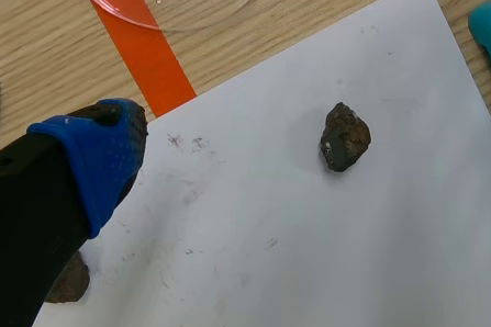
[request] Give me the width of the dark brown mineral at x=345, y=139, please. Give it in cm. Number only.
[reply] 2.2
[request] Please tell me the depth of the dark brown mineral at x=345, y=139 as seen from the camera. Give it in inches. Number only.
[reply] 7.0
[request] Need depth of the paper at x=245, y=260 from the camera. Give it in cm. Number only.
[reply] 19.6
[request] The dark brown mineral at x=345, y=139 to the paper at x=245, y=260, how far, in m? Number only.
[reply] 0.073
